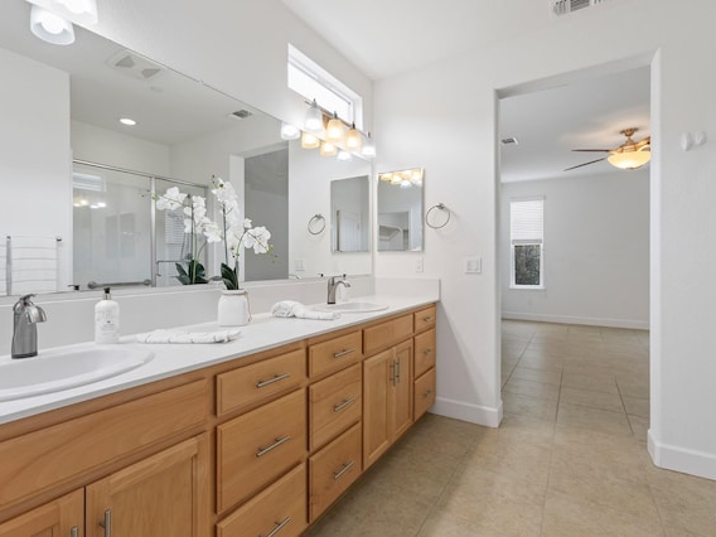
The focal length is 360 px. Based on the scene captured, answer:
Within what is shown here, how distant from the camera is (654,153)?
207 cm

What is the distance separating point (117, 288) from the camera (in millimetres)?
1373

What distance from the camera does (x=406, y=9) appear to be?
2.15 meters

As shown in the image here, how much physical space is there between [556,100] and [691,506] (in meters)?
3.24

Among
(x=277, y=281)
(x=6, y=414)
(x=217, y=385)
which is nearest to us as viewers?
(x=6, y=414)

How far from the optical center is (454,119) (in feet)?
8.69

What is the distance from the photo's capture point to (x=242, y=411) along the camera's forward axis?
113 centimetres

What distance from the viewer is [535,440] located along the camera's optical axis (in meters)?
2.31

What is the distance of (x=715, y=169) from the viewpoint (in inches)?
73.9

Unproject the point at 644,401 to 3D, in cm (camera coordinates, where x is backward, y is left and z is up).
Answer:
(-291, -233, -108)

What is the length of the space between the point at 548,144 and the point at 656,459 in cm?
385

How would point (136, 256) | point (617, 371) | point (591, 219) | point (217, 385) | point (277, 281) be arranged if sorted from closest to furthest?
point (217, 385) → point (136, 256) → point (277, 281) → point (617, 371) → point (591, 219)

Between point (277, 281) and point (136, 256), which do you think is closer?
point (136, 256)

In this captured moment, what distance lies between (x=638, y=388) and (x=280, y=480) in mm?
3403

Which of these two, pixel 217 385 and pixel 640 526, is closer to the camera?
pixel 217 385

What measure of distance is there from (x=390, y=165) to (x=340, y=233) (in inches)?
28.8

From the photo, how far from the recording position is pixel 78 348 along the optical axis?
1.14 meters

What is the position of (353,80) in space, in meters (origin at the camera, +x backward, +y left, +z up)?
(-2.76, 0.04, 1.46)

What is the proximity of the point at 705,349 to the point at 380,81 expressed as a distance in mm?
2810

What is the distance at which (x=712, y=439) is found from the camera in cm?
189

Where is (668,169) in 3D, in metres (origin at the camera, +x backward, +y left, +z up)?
(-1.98, -1.71, 0.55)

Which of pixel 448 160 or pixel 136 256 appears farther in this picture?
pixel 448 160

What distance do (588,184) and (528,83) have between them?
15.5ft
